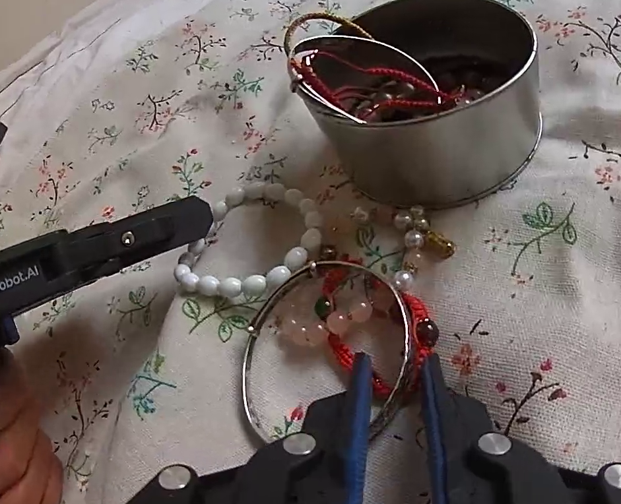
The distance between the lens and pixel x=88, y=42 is forty centimetres.
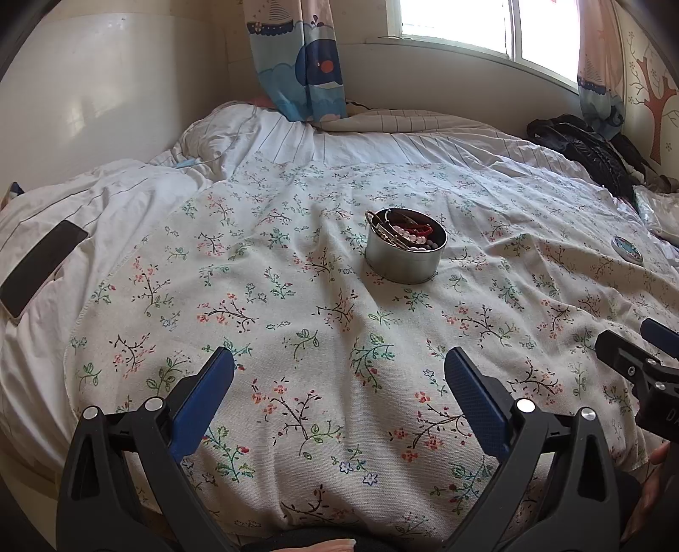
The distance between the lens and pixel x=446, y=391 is seventeen centimetres.
